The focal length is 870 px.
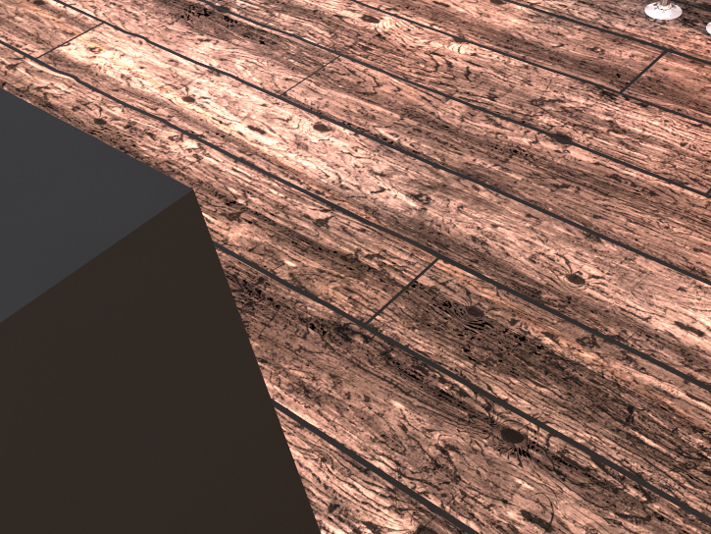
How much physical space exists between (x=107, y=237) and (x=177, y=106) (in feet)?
5.16

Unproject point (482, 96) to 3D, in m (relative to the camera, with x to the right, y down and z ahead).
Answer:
(0.28, -0.37, 1.88)

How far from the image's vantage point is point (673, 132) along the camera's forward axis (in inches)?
68.4

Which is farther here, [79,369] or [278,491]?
[278,491]

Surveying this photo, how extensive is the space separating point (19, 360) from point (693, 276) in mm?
1266

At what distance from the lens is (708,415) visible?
1.27 metres

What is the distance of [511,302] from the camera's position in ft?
4.78

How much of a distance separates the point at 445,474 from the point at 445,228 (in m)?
0.51

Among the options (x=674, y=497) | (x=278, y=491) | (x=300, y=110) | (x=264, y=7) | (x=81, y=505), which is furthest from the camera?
(x=264, y=7)

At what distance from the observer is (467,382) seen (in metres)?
1.35

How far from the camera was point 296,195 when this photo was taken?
5.60 ft

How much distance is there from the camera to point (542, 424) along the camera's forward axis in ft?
4.23

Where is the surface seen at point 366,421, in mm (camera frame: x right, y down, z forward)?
(17, 237, 1325)

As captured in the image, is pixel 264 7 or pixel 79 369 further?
pixel 264 7

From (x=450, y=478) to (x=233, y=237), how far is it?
65 centimetres

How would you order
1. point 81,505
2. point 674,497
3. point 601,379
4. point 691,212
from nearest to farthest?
point 81,505, point 674,497, point 601,379, point 691,212

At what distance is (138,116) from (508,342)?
39.8 inches

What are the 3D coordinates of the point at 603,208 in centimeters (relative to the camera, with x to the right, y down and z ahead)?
(46, -11, 160)

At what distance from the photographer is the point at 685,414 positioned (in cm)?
127

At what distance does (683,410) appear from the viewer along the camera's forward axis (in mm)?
1279

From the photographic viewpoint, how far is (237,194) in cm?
172

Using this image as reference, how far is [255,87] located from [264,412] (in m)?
1.44

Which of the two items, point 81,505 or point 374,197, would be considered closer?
point 81,505
